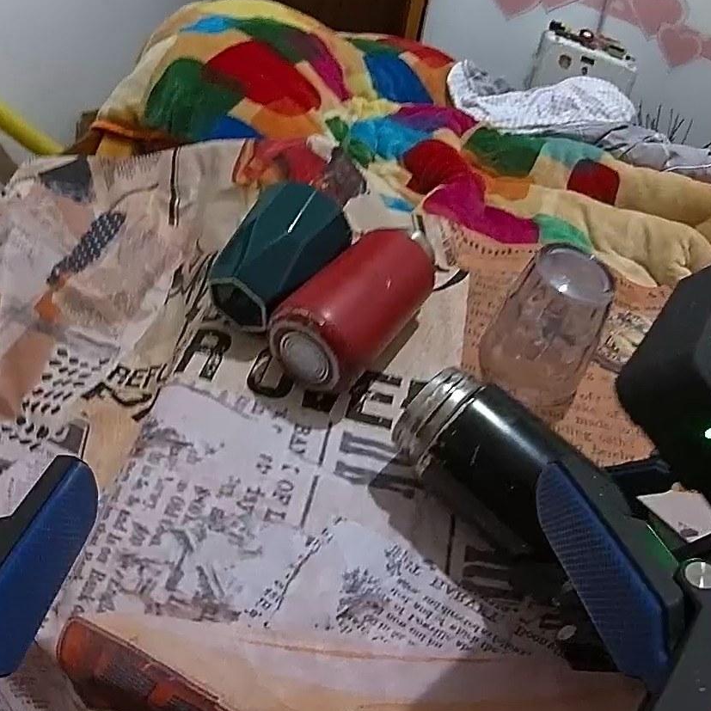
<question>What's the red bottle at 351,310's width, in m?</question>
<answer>Measured across, the red bottle at 351,310 comes to 0.057 meters.</answer>
